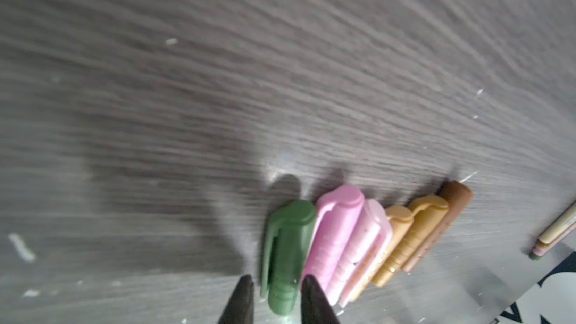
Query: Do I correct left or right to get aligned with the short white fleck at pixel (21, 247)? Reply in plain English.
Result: With the gripper as reference, the short white fleck at pixel (21, 247) sits to the left.
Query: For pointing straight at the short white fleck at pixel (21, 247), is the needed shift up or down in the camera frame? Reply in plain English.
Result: To line up on the short white fleck at pixel (21, 247), the camera view shows the gripper should go up.
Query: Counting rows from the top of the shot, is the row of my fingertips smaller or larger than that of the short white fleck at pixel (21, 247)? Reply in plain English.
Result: The row number is larger for the fingertips.
